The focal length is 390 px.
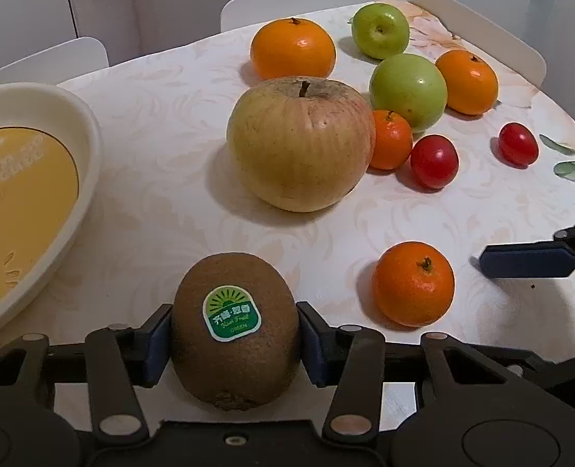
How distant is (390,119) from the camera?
21.3cm

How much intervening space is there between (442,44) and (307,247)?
31.4 centimetres

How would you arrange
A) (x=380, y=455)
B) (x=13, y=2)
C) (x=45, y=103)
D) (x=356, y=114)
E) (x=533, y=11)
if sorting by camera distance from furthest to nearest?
1. (x=533, y=11)
2. (x=13, y=2)
3. (x=45, y=103)
4. (x=356, y=114)
5. (x=380, y=455)

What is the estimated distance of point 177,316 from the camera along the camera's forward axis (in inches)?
5.12

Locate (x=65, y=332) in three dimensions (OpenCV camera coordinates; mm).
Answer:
(-95, 44, 146)

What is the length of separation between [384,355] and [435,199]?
0.491 ft

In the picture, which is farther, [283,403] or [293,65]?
[293,65]

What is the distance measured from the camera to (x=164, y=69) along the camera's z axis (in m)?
0.27

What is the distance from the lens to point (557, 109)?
0.32 metres

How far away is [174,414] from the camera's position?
134mm

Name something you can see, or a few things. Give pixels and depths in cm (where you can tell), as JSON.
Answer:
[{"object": "cream plate", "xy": [74, 186]}, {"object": "brown kiwi", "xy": [235, 348], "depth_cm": 12.0}]

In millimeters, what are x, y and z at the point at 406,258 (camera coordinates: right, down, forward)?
(50, 10, 159)

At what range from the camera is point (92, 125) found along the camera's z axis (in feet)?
0.59

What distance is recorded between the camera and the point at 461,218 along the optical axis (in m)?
0.21

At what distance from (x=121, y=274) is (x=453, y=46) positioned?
1.283 ft

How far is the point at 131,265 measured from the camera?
171mm

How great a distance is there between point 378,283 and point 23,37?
113.0cm

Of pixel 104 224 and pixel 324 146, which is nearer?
pixel 324 146
